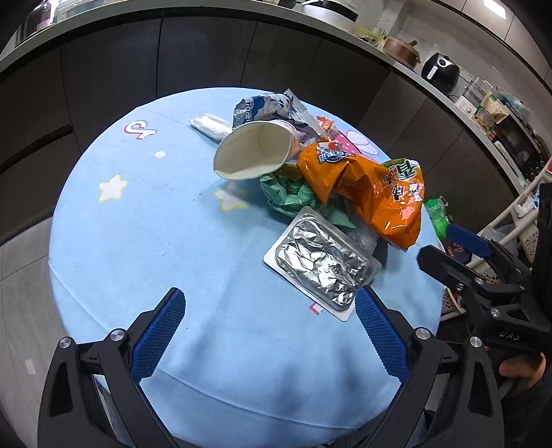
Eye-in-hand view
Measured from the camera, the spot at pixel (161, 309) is 8.3 centimeters away.
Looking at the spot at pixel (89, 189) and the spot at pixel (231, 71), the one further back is the spot at pixel (231, 71).
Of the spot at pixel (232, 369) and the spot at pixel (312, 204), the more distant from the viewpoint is the spot at pixel (312, 204).
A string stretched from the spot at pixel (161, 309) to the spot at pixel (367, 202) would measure 16.9 centimeters.
